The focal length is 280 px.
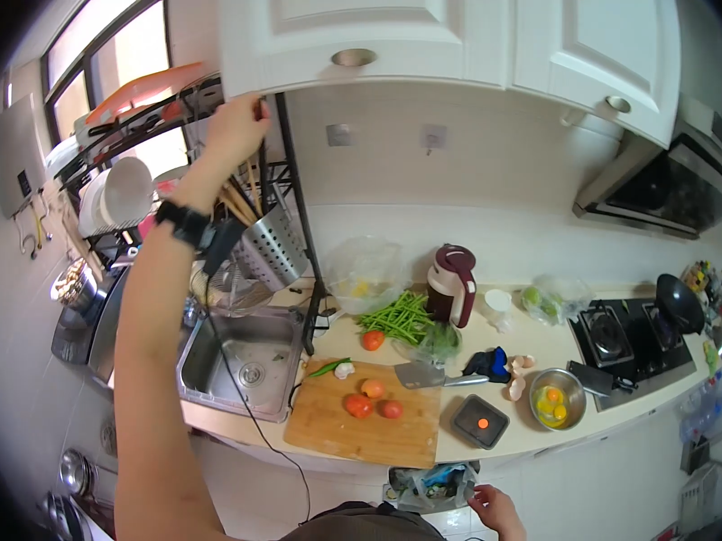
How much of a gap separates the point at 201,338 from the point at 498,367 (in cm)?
104.4

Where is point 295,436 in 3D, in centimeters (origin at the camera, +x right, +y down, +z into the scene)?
(-17.5, 42.6, 61.3)

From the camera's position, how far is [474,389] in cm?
65.6

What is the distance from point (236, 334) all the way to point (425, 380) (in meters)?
0.742

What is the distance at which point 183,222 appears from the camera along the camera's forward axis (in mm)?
235

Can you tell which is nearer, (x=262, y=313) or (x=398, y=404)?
(x=398, y=404)

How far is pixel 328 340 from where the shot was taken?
83.2 centimetres

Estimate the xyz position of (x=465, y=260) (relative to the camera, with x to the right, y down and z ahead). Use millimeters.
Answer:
(285, -30, 726)

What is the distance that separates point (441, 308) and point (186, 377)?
0.957m

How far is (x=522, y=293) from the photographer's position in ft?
2.747

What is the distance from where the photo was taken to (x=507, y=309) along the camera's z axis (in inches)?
33.14

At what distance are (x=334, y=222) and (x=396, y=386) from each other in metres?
0.539

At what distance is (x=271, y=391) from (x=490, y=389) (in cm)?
69.2

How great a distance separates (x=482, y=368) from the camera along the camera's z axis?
0.703 meters

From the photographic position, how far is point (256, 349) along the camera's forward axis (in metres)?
1.021

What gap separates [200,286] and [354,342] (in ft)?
2.039

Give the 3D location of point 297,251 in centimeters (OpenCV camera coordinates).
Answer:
(-11.5, -3.5, 49.4)

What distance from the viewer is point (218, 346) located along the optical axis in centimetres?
98.8

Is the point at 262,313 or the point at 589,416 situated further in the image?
the point at 262,313

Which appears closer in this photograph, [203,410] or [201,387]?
[203,410]

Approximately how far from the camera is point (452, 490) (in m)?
0.607
